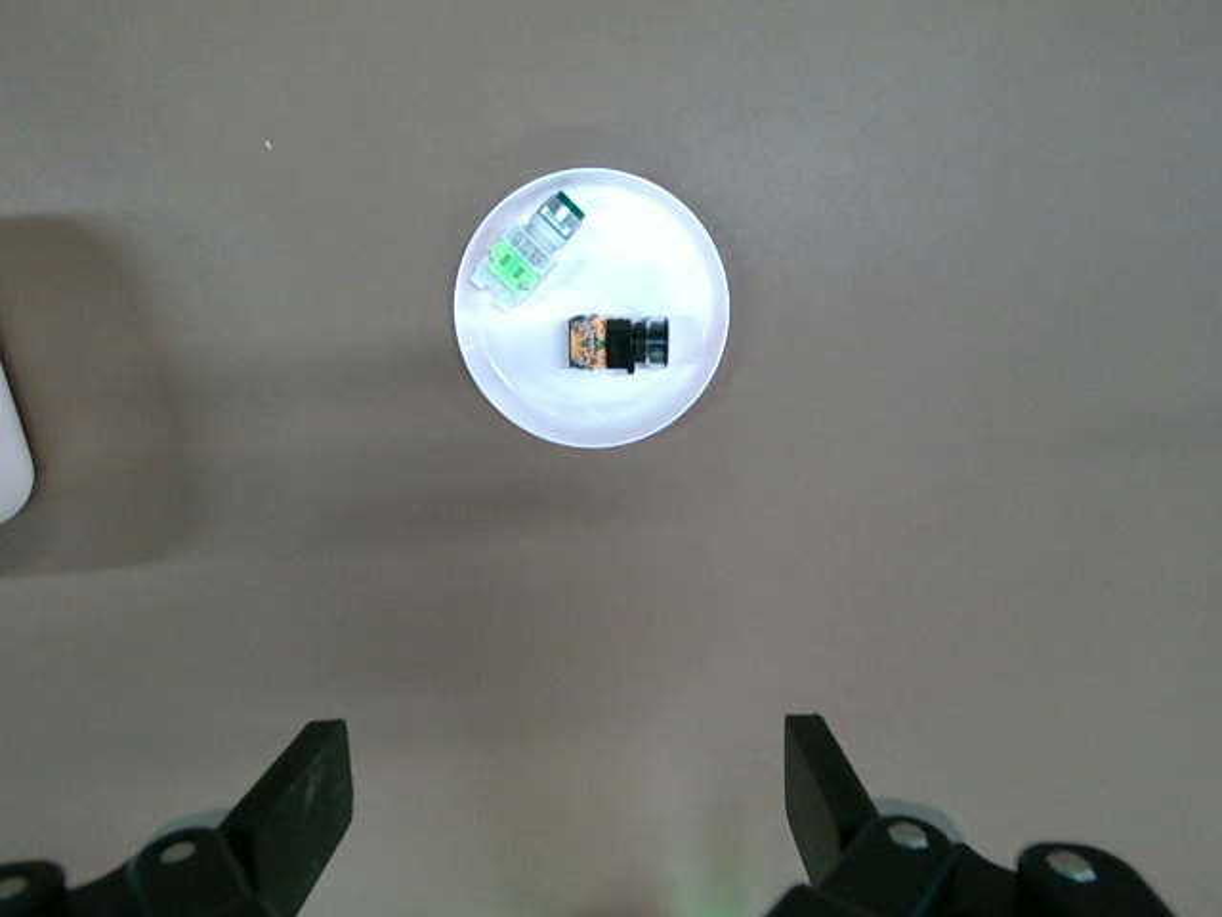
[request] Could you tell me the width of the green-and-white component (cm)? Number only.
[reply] 3.7
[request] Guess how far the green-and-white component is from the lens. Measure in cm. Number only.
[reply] 47.4
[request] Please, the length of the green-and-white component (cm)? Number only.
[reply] 7.8
